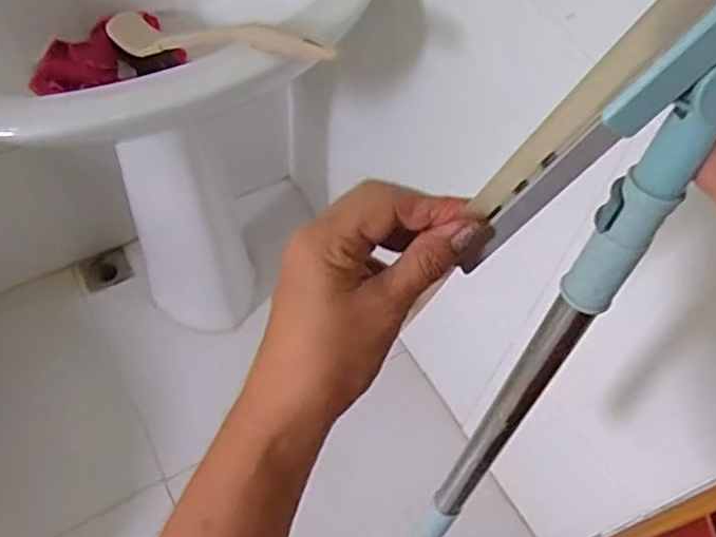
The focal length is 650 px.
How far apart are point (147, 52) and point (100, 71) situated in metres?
0.082

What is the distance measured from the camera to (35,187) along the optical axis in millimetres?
1414

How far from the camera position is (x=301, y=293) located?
0.256m

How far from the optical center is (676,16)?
0.213 meters

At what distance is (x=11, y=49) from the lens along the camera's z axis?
80.8cm

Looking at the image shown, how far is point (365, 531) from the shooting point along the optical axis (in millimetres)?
1200

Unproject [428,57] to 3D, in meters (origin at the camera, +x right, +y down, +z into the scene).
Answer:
(0.097, -0.291, 0.879)

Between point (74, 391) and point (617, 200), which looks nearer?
point (617, 200)

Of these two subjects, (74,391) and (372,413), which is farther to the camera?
(74,391)

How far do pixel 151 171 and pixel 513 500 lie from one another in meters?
0.916

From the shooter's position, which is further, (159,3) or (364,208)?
(159,3)

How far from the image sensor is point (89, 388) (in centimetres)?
146.5

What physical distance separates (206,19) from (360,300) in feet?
2.715

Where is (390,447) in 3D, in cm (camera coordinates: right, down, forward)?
(6.4, 35.3, 128.0)

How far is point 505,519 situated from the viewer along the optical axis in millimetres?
1240

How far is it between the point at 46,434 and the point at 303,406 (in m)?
1.369

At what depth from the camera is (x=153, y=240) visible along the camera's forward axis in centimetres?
125.5

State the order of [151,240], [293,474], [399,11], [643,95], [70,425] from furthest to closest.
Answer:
[70,425] > [151,240] > [399,11] > [293,474] > [643,95]

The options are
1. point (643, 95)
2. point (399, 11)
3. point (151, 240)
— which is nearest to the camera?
point (643, 95)

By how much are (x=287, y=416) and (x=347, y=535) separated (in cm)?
102.8

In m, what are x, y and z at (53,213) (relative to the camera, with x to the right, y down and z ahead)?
(-0.686, -0.124, 1.463)

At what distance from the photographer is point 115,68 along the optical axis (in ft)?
2.959

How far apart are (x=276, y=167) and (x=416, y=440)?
795 millimetres
